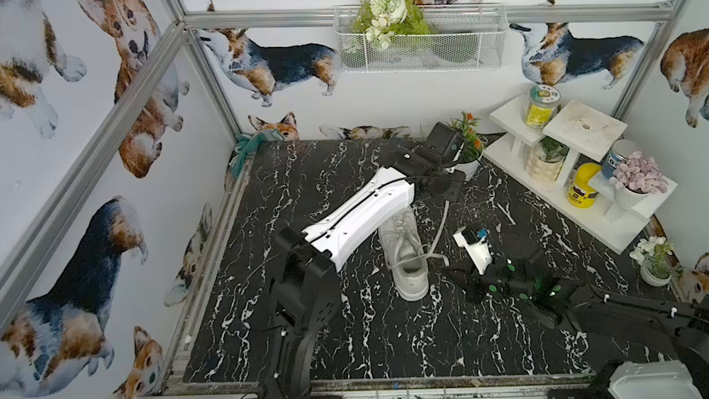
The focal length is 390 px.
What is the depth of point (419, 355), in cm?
82.7
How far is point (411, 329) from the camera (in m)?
0.864
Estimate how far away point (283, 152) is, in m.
1.217
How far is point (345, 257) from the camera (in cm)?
52.8
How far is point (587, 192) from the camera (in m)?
0.994
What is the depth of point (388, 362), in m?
0.820
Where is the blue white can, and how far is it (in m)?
(619, 151), 0.870 m
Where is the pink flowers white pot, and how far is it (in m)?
(639, 176), 0.804 m
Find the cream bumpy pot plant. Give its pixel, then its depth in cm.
(544, 163), 105.5 cm
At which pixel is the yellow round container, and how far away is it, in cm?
(579, 194), 100.9 cm
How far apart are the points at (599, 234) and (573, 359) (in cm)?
32.9
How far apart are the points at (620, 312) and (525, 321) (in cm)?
35.7
